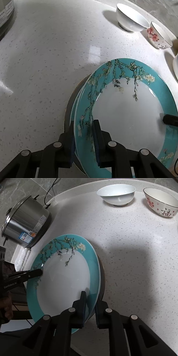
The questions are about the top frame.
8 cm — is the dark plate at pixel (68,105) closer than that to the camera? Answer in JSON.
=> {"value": false}
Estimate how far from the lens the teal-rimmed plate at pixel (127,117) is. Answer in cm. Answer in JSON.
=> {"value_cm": 17.6}
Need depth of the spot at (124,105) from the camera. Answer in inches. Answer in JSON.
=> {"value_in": 7.1}
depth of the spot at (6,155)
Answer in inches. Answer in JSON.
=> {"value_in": 5.0}
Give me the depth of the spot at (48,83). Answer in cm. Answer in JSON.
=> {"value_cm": 20.4}
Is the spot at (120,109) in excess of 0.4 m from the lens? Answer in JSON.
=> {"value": false}
